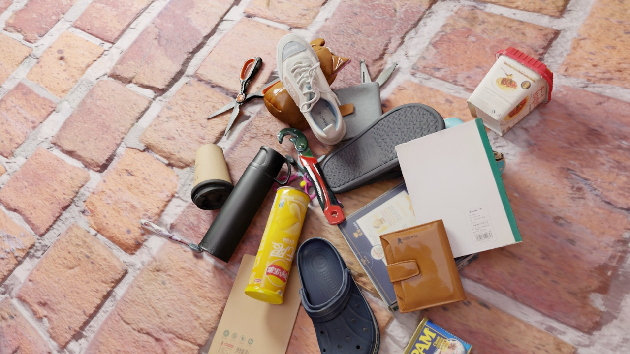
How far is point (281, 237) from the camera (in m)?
0.82
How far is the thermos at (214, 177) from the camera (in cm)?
97.0
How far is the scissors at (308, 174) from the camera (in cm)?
94.8
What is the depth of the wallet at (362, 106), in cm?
94.3
